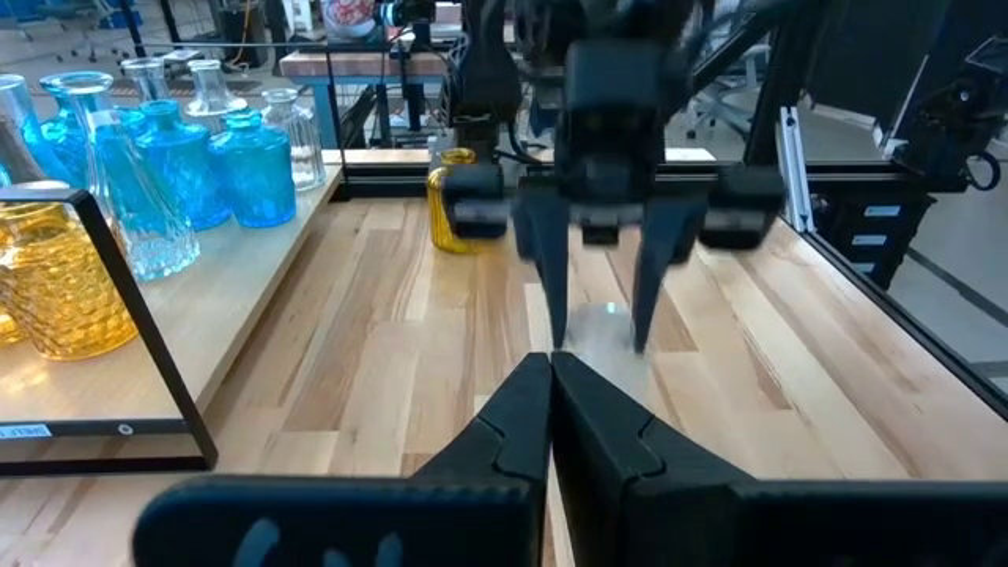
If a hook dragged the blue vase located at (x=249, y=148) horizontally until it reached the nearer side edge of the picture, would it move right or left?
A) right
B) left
B
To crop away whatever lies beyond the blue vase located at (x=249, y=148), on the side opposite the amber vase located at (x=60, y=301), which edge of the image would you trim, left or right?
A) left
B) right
B
